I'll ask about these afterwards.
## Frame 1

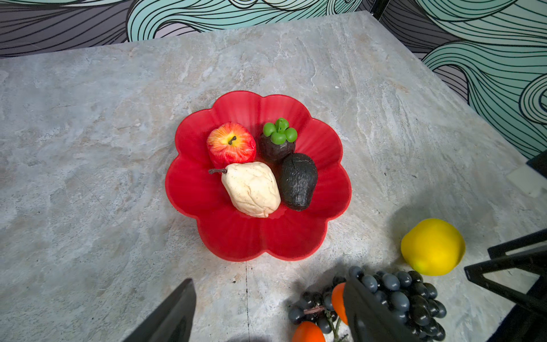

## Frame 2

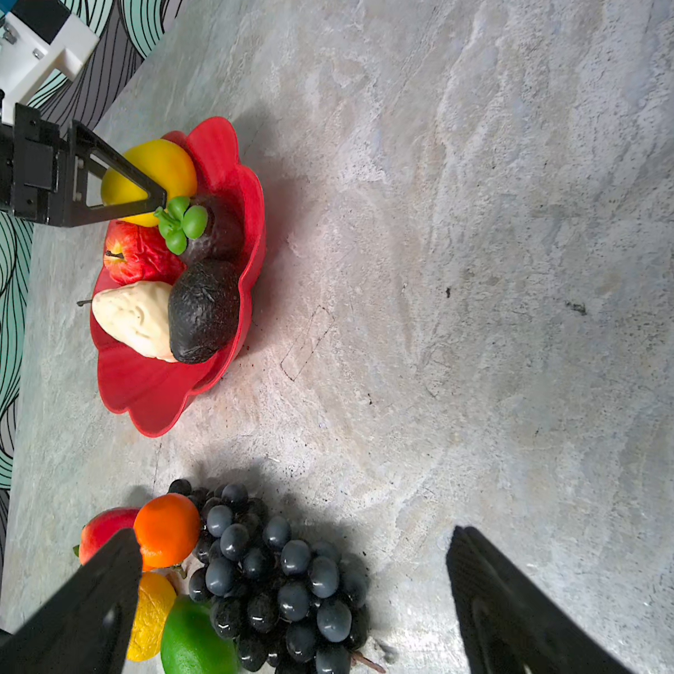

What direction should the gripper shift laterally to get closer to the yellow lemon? Left
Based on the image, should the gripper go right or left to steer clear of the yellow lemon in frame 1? Left
